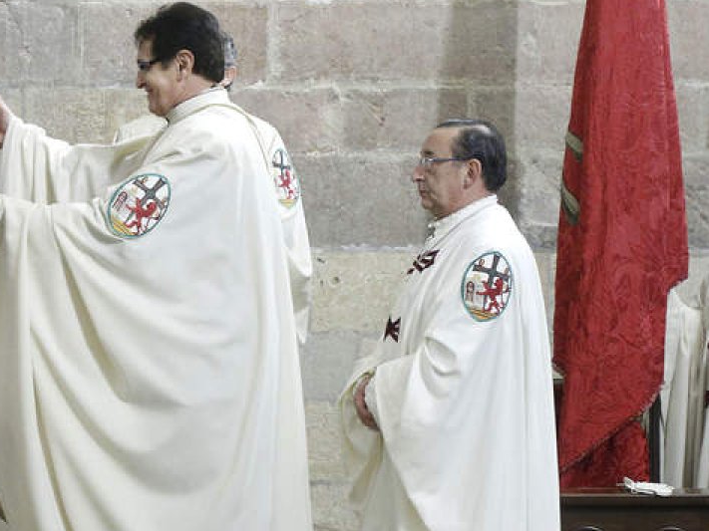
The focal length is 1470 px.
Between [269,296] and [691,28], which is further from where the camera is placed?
[691,28]

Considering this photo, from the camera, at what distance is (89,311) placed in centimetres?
411

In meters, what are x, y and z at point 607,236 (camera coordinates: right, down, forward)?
(1.04, -0.12, 6.08)

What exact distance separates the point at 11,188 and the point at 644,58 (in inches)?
111

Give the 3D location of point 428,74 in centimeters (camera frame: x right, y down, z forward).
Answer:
(35, -92, 702)

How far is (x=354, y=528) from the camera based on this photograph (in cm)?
689

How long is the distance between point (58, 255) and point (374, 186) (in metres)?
3.10

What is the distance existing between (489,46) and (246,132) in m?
3.03

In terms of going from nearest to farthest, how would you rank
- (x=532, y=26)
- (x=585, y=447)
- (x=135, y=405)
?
(x=135, y=405), (x=585, y=447), (x=532, y=26)

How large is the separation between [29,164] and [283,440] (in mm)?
1230

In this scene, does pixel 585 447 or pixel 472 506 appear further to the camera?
pixel 585 447

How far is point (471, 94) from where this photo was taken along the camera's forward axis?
705 cm

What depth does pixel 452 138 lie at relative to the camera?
4.32 metres

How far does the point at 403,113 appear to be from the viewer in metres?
7.02

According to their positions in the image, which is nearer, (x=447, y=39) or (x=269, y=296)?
(x=269, y=296)

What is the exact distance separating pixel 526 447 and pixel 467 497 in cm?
23

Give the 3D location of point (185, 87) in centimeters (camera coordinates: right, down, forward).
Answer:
(-49, -52, 424)

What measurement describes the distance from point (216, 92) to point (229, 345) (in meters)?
0.75

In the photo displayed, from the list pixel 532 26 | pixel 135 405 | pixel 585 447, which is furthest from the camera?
pixel 532 26

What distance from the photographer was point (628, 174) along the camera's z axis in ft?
20.0

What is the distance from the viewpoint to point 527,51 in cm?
703

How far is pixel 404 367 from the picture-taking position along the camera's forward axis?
422cm

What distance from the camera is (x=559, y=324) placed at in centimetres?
626
